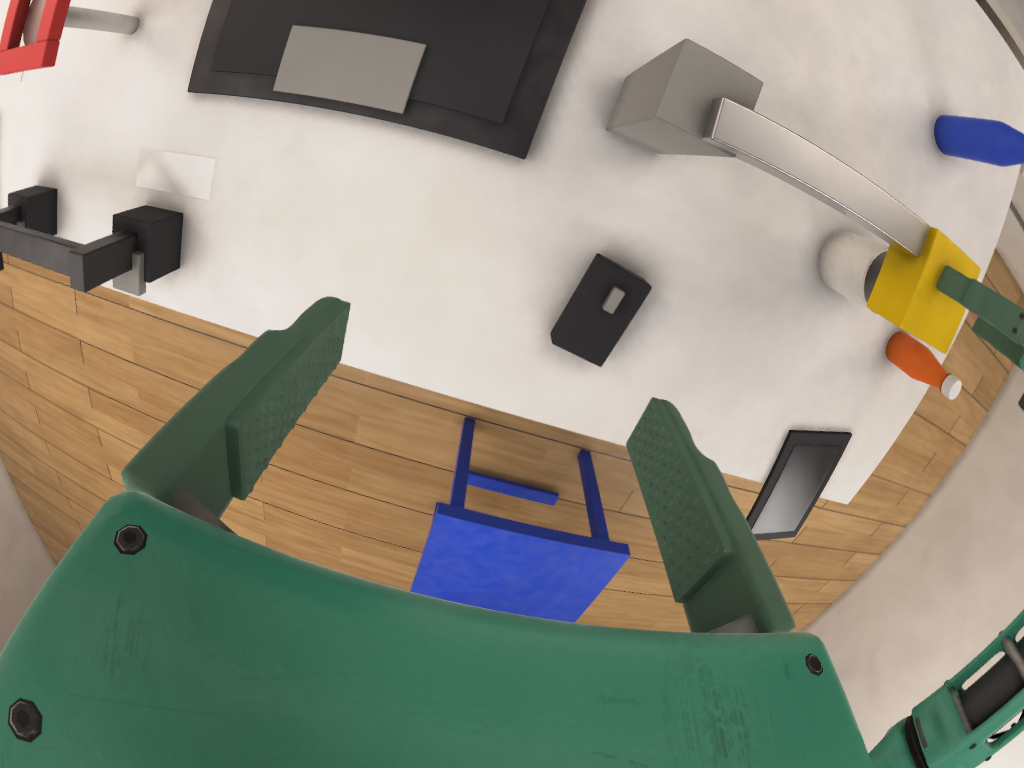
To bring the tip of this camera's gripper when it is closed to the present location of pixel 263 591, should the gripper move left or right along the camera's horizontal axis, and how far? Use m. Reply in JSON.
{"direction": "left", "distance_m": 0.021}

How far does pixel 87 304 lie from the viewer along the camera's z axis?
1.175 meters

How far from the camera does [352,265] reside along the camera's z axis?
0.430m

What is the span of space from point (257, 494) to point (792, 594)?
2807mm

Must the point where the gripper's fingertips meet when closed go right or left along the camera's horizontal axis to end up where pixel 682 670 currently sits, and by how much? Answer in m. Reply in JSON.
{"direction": "right", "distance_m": 0.026}

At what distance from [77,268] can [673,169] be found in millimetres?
595

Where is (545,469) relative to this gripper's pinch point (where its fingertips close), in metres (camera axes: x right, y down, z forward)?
(0.120, 0.295, 1.358)

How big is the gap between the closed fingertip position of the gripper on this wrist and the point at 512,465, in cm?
137.8

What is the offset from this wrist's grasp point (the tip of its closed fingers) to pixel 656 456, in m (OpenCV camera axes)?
(0.050, 0.025, -0.012)

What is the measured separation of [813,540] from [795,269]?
2.008 metres

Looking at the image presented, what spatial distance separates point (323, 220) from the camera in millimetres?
405

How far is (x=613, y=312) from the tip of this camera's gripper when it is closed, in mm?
298

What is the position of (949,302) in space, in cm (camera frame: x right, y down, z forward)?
(37.6, -7.0, 24.5)

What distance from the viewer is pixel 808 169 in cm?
21.9

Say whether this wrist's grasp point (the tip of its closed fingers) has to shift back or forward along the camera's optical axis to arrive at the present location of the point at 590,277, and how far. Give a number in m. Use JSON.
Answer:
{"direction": "forward", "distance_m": 0.264}

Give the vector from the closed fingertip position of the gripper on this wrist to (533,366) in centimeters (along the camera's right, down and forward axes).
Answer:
(2.8, -1.7, 34.0)

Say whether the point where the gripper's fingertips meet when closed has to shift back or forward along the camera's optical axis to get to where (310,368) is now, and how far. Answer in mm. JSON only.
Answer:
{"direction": "back", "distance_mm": 38}

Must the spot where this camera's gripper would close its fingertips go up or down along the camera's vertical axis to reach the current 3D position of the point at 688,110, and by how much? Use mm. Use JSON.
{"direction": "up", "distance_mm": 165}

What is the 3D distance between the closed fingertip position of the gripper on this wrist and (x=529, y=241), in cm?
30.7

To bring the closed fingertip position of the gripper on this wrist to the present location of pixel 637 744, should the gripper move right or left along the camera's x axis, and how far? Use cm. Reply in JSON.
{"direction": "right", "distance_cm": 1.8}
